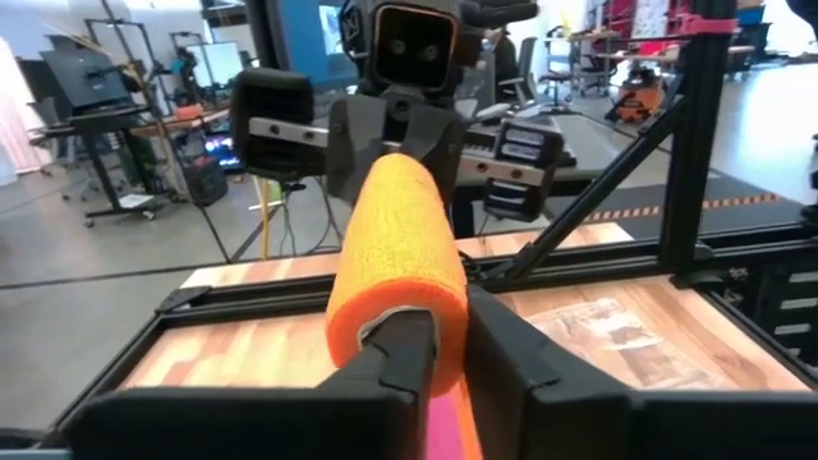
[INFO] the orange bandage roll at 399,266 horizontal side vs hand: left
